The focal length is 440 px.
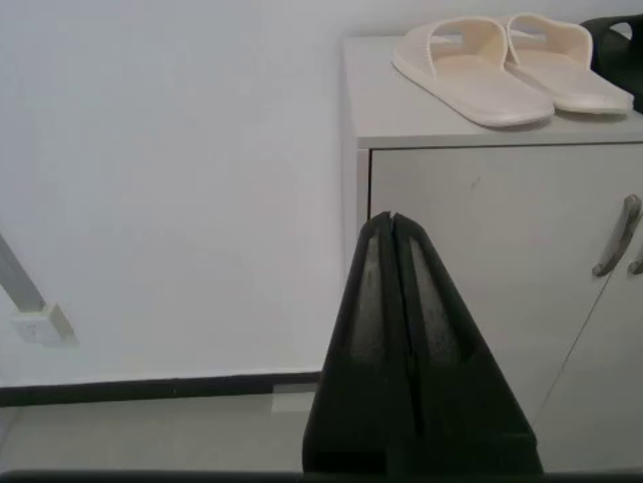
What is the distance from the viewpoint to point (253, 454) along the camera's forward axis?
763 millimetres

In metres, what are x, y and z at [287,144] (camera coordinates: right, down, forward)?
(-0.041, -0.118, 0.536)

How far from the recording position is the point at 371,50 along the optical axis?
1.374 ft

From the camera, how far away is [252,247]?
63.0 cm

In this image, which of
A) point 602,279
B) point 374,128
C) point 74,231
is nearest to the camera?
point 374,128

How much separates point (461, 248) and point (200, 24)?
353 millimetres

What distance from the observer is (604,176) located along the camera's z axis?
0.957ft

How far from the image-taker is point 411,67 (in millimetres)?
338

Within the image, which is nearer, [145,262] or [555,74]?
[555,74]

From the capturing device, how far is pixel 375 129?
10.76 inches

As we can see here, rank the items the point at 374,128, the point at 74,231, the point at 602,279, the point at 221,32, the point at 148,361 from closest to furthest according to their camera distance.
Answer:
the point at 374,128 < the point at 602,279 < the point at 221,32 < the point at 74,231 < the point at 148,361

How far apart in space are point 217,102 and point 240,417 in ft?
1.863

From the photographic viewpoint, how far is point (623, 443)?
0.553 metres

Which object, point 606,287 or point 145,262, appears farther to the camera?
point 145,262

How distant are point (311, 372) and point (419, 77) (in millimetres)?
609

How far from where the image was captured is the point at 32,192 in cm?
57.3

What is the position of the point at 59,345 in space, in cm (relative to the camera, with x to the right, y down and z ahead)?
(-43.0, 17.1, 74.5)

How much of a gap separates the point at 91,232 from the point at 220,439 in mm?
421

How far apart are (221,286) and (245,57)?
0.337 m

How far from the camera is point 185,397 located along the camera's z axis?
2.729 feet

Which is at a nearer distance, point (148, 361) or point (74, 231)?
point (74, 231)

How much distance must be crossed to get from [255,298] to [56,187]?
0.301m

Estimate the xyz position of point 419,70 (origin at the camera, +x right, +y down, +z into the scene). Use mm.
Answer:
(75, -131, 330)
